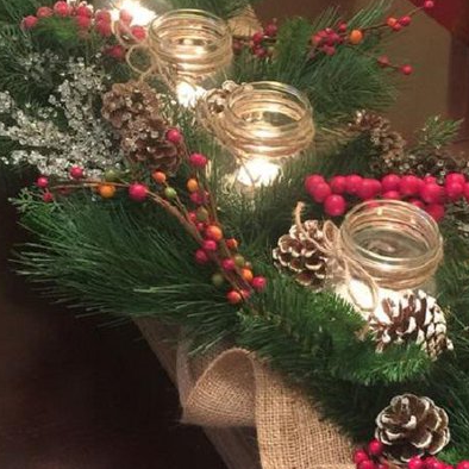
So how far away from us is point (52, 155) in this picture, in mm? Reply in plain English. Point (52, 155) sits 1192 mm from the camera.
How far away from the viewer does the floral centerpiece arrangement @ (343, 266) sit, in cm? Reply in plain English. The range from the camera to the floral centerpiece arrangement @ (343, 266) is 104.5 cm.
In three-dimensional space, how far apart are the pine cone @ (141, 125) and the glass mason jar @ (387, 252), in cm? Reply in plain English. The vector from the pine cone @ (141, 125) to the glass mason jar @ (387, 252) has a length of 22.6 cm.
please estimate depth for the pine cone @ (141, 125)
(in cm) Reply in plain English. The depth of the pine cone @ (141, 125) is 109.9 cm.
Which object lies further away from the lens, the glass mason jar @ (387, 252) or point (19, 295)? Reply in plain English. Of the glass mason jar @ (387, 252) and point (19, 295), the more remote from the camera is point (19, 295).
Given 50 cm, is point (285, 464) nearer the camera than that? no
